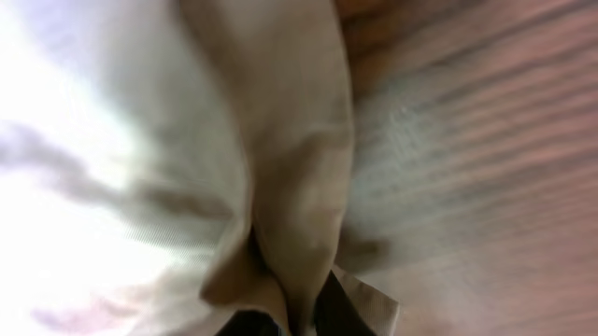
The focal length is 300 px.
To center the beige cloth seen at (190, 134) on the tool axis, the gripper moves 1.1 inches left and 1.8 inches up.
